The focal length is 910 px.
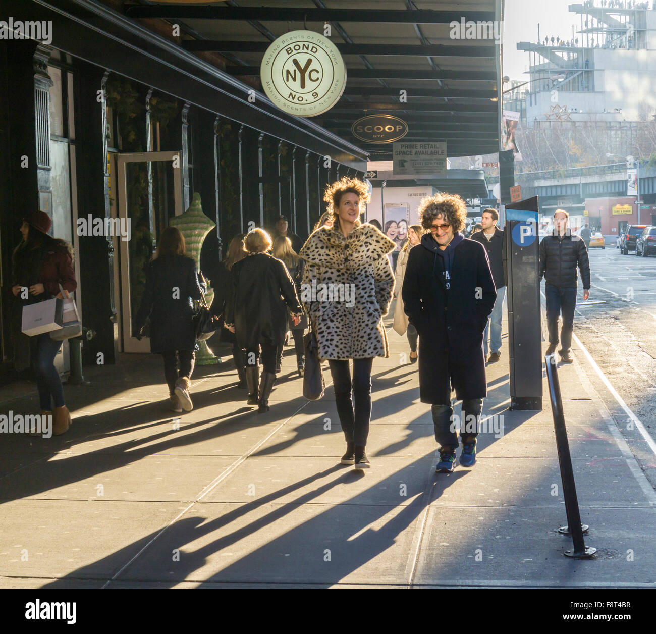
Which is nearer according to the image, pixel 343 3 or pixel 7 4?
pixel 7 4

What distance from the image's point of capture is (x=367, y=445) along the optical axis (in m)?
6.93

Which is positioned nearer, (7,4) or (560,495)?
(560,495)

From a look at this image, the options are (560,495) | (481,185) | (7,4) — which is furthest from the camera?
(481,185)

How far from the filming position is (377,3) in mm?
11914

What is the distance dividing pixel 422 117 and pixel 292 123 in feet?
17.0

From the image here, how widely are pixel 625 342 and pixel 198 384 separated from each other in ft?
23.8

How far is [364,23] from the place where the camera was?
43.3ft

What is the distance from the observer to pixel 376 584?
13.2 feet

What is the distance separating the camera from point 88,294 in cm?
1107

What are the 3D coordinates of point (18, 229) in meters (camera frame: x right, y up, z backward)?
(-3.21, 0.91, -9.50)

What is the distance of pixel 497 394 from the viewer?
9188 mm

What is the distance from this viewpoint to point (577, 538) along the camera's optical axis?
438 cm

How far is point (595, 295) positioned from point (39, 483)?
20.4 metres

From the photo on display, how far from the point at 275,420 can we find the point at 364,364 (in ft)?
6.57

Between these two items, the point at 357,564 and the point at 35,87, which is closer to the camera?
the point at 357,564

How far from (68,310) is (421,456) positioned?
3.05m

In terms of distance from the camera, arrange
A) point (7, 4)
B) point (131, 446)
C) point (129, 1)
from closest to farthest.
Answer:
point (131, 446) → point (7, 4) → point (129, 1)

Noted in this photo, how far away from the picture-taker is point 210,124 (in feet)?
47.8

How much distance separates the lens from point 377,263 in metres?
6.21

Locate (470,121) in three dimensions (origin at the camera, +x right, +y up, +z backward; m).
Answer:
(3.48, 4.79, -22.36)

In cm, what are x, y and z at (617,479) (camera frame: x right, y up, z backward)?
(183, -103, -576)

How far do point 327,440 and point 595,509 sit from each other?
2.50 meters
